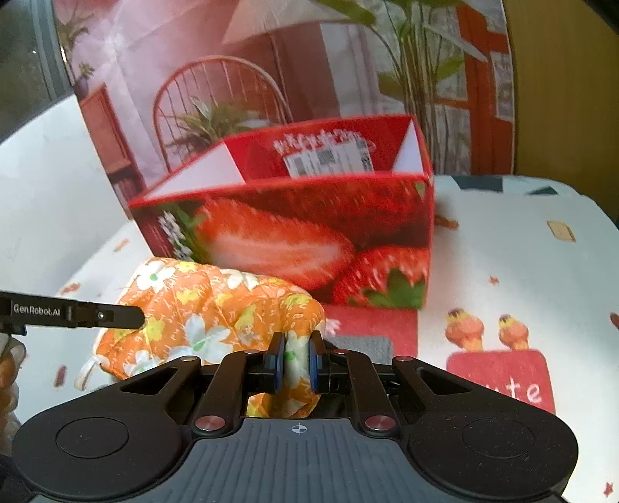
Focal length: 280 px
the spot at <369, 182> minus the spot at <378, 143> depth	-0.188 m.
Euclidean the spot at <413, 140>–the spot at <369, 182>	0.152 m.
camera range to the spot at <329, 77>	0.522 m.
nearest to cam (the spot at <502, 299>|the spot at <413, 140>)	The spot at <502, 299>.
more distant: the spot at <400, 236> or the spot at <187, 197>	The spot at <187, 197>.
